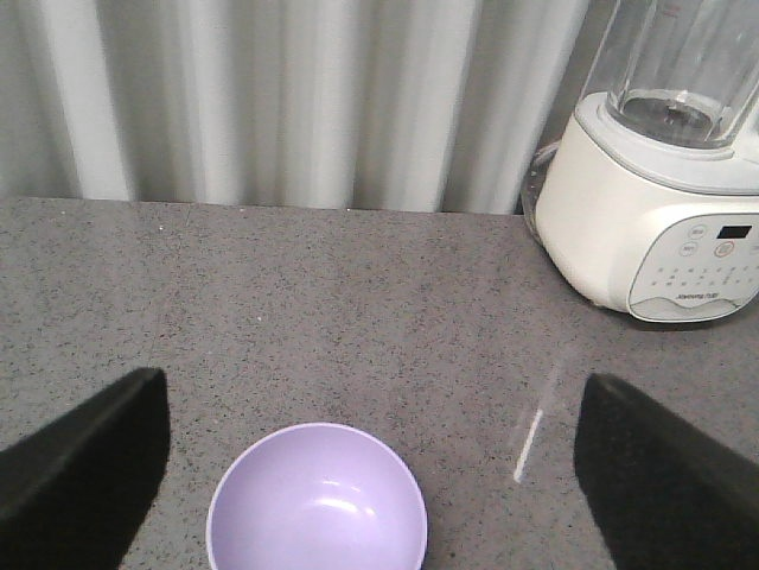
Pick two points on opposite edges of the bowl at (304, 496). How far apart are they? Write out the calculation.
Actual size ≈ 13.0 cm
Endpoints: (214, 496), (421, 496)
Apparent size = 421 - 214 = 207 px
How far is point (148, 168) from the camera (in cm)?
69.6
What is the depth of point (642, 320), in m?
0.630
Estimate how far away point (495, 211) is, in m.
0.773
